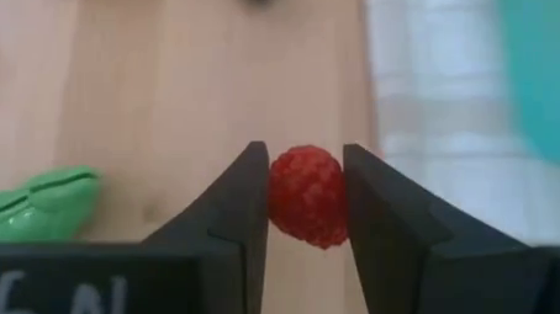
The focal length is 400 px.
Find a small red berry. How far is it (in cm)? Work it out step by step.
Pixel: (306, 207)
Edge pixels: (307, 145), (307, 243)
Span in pixels = 243 − 145 = 98 px
Real span ≈ 2.5 cm
Distance = focal length × real span ÷ span in pixels = 400 × 2.5 ÷ 98 = 10.2 cm
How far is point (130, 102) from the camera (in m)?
0.210
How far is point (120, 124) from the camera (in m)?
0.206
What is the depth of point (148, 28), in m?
0.226
